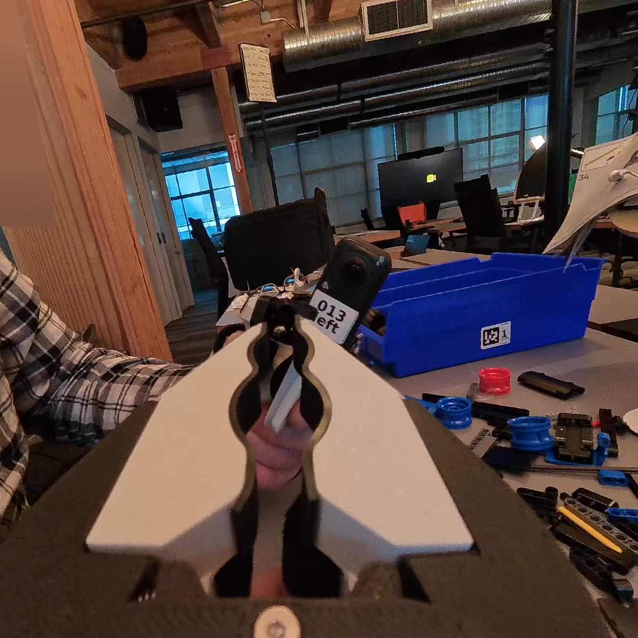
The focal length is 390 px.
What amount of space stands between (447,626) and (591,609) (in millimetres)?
24

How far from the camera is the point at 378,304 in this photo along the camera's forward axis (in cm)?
68.6

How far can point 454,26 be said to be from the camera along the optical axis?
453.9 centimetres

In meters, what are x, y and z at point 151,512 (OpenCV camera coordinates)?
(-0.029, 0.034, 0.062)

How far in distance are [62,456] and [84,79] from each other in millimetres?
654

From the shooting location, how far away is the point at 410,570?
0.06 m

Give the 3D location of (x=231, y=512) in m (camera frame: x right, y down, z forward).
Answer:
(-0.016, 0.034, 0.064)

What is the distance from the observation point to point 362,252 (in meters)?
0.30

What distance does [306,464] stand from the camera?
0.07 m

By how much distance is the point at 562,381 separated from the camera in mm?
420

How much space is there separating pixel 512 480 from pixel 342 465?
0.28m

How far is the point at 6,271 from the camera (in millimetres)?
360

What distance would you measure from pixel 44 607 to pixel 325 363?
0.255 ft

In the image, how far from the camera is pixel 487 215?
8.863 feet

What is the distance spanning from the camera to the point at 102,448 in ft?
0.24

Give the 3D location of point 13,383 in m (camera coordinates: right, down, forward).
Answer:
(-0.314, 0.068, 0.364)
